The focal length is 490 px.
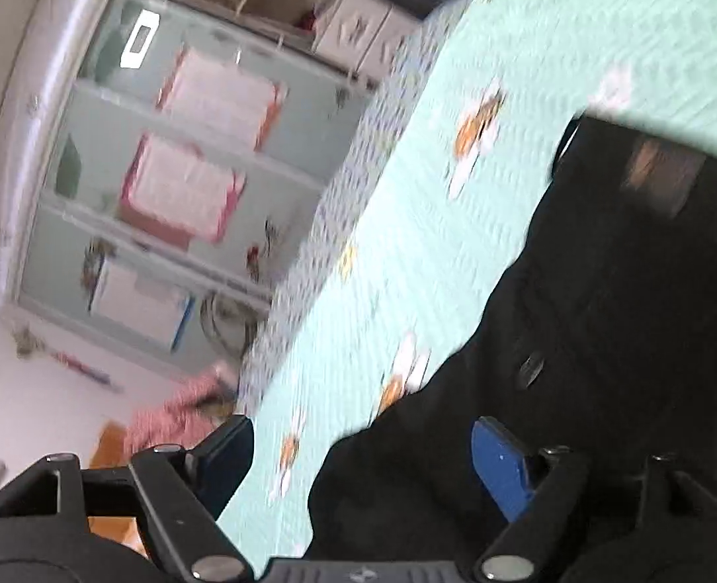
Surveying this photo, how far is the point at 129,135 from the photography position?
2.46m

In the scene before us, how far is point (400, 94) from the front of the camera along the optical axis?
1011mm

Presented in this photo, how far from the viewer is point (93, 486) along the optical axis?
0.07 meters

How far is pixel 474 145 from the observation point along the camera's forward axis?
46.6cm

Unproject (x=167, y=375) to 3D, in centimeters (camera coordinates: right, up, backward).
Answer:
(-128.0, -55.2, -309.9)

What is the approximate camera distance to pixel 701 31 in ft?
0.65

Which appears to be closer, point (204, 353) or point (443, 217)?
point (443, 217)

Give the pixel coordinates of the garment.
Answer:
[661, 339]

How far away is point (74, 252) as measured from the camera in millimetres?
2720

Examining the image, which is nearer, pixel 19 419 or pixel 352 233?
pixel 352 233

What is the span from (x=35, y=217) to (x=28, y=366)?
0.93 m

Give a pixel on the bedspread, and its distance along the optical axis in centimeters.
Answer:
(661, 10), 23.6 centimeters

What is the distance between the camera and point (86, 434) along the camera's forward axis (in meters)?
2.31

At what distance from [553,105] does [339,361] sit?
394 millimetres

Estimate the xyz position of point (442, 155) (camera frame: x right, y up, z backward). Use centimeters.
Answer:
(9.7, 16.0, -55.7)

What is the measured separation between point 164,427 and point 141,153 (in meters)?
1.58

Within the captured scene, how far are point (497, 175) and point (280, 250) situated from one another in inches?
96.53

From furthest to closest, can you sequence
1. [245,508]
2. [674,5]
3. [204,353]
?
[204,353] → [245,508] → [674,5]

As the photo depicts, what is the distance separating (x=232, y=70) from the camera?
2.36m
